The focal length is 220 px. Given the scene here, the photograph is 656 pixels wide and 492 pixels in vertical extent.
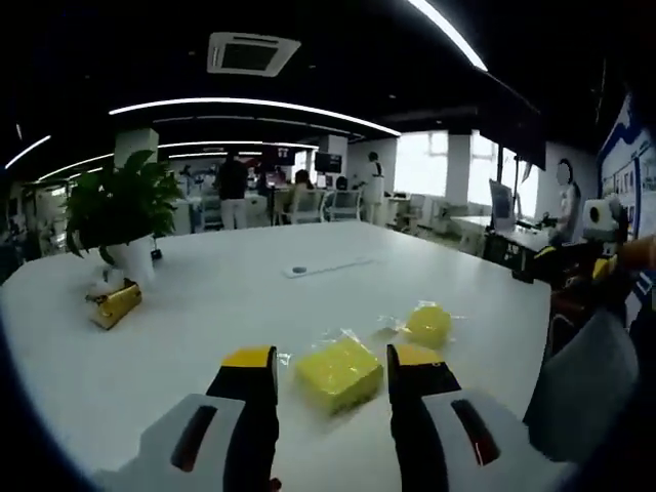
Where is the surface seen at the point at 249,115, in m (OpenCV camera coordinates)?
(-2.054, -3.248, 4.412)

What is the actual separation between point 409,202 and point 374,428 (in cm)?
501.2

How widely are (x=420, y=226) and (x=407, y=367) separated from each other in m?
5.103

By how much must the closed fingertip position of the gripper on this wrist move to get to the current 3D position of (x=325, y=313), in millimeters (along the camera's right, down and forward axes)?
(-10, 77, 277)

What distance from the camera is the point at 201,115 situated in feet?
12.369

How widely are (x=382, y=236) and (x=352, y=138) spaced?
6.284 metres

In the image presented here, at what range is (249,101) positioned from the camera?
320.2cm

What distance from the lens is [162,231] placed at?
1.384ft

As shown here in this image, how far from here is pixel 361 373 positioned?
8.33 inches

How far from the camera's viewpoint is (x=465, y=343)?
0.299 m

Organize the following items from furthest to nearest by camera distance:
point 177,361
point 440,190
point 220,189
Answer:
point 440,190, point 220,189, point 177,361

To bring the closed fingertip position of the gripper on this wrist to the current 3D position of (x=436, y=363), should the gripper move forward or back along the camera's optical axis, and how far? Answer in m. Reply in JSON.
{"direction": "back", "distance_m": 0.045}

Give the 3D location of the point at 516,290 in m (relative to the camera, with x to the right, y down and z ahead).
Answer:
(0.559, 0.135, 0.474)

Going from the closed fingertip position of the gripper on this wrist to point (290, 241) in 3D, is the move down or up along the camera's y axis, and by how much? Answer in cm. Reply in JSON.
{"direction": "up", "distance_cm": 6.9}

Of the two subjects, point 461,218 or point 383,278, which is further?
point 461,218

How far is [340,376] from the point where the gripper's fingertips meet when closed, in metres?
0.124

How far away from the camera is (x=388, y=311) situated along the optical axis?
0.412 metres

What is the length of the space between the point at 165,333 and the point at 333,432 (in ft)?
1.015

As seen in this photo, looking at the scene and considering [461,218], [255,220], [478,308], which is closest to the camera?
[478,308]

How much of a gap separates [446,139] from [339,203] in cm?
342.7

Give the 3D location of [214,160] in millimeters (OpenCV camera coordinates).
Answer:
(-3284, -2392, 5099)

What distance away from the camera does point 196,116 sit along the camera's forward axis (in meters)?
3.721

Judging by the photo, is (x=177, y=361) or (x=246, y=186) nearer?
(x=177, y=361)

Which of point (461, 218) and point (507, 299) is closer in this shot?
point (507, 299)

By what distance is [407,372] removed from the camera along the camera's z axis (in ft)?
0.251

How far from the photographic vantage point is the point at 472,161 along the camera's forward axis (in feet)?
12.817

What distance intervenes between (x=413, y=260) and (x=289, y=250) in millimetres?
433
